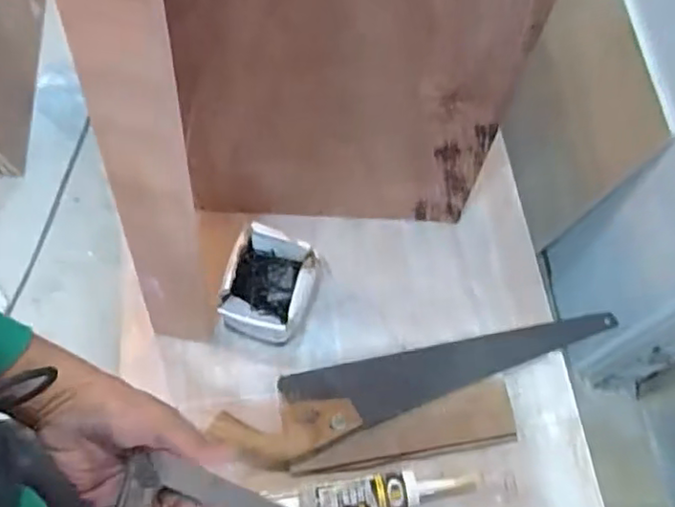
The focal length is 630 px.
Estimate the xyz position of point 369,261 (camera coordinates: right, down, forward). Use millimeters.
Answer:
(46, 12, 914)

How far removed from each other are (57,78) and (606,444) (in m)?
1.59

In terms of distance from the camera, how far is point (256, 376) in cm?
84.8

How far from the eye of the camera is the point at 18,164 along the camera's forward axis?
159.8 cm

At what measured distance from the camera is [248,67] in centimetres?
65.7

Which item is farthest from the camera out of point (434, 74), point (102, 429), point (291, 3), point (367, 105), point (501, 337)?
point (501, 337)

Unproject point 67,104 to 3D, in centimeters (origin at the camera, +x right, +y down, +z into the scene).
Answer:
(-70.5, -38.8, 164.6)

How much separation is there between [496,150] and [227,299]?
0.47 metres

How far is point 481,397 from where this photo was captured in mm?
813

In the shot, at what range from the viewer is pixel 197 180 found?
2.880ft

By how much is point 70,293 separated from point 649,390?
4.350 feet

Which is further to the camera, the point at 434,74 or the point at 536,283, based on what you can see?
the point at 536,283

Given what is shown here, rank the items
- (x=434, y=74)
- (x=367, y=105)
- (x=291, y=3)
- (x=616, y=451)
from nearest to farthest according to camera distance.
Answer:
(x=291, y=3)
(x=434, y=74)
(x=367, y=105)
(x=616, y=451)

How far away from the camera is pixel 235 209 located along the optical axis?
93.7cm

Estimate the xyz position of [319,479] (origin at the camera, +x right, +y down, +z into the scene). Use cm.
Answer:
(-2.2, 28.3, 79.0)

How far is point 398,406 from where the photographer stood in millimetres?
810

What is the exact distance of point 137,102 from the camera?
55.9cm

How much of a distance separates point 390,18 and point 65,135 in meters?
1.29

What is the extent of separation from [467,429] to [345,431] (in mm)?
156

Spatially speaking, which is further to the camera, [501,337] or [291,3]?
[501,337]

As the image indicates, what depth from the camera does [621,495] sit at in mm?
1334

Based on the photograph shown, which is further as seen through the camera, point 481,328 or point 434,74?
point 481,328

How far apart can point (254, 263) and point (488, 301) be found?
0.33 metres
